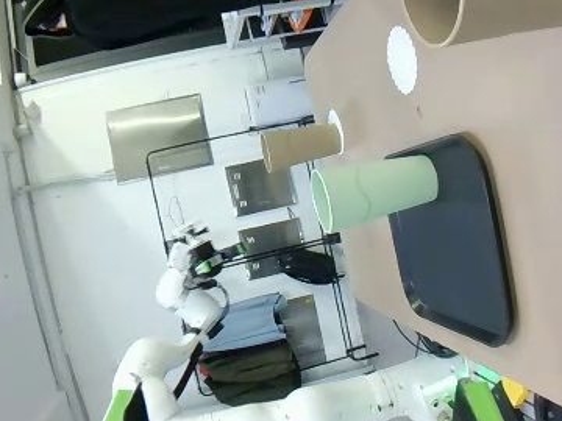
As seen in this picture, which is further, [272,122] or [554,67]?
[272,122]

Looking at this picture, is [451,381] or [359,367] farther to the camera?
[359,367]

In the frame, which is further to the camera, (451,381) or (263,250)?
(263,250)

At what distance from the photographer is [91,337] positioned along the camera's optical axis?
436.6 centimetres

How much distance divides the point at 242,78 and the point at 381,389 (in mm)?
3580

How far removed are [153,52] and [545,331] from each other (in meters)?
4.290

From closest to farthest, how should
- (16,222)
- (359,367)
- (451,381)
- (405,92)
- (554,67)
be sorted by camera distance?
(554,67)
(405,92)
(451,381)
(16,222)
(359,367)

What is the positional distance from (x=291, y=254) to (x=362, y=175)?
3.678 meters

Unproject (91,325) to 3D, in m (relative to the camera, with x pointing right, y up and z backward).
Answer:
(-1.552, -0.925, -4.363)

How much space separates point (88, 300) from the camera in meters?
4.355

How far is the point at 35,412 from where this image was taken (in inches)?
138.51

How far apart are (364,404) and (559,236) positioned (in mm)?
719

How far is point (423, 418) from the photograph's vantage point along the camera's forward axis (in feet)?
3.636

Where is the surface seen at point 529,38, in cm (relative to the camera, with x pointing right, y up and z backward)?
(22.8, 16.1, -46.9)

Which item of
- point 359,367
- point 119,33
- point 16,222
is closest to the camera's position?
point 119,33

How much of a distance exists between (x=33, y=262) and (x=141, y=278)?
2.882 feet

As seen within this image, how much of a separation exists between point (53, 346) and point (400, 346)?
8.816ft

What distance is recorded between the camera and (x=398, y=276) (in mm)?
982

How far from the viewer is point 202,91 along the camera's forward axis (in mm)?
4351

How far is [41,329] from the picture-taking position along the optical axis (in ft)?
13.483

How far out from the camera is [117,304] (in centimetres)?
436.6

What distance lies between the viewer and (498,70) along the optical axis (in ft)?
1.749

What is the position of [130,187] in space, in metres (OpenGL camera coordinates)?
(-1.188, 0.184, -4.344)
